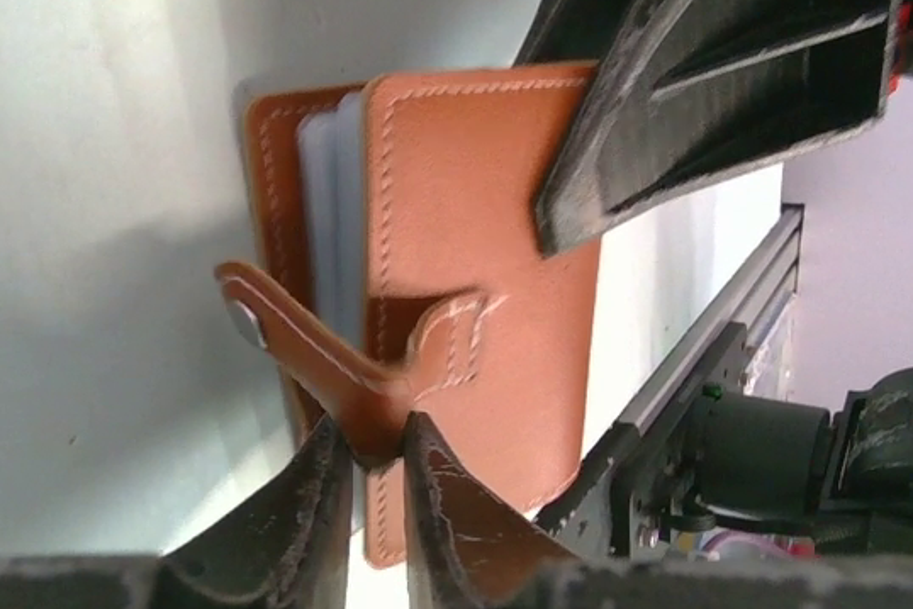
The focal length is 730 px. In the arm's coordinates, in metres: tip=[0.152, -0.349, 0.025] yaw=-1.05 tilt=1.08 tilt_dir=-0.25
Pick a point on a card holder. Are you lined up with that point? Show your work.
Card holder: pixel (472, 355)
Where the gripper would land if lowered vertically: (305, 410)
Error right in the image ≈ 0.013 m
Error up in the image ≈ 0.014 m
Image right, in the arm's axes = (cos(yaw), sin(yaw)) = (cos(-1.05), sin(-1.05)) = (0.498, -0.867)
Image up, in the arm's axes = (-sin(yaw), cos(yaw)) = (0.867, 0.498)
Move = error right × image right + error up × image up = 0.013 × (0.498, -0.867) + 0.014 × (0.867, 0.498) = (0.019, -0.004) m
Target = tip + move = (0.152, -0.349) + (0.019, -0.004) = (0.171, -0.353) m
Distance to move = √(0.019² + (-0.004)²) = 0.019 m
Lined up (within 0.02 m)? 0.019 < 0.02, so yes
